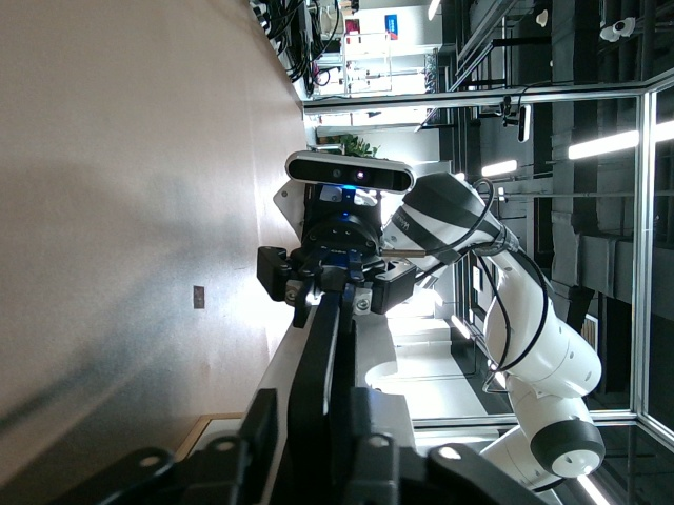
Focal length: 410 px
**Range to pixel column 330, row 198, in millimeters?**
That's 322 mm.

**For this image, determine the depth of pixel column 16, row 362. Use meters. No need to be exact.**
It's about 0.20 m away.

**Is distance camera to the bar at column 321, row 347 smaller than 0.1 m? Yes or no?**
No.

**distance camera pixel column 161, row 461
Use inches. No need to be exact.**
4 in, roughly.

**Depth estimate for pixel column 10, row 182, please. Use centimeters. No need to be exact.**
Around 20 cm.

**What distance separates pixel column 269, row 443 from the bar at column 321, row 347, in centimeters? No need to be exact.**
Approximately 4 cm.

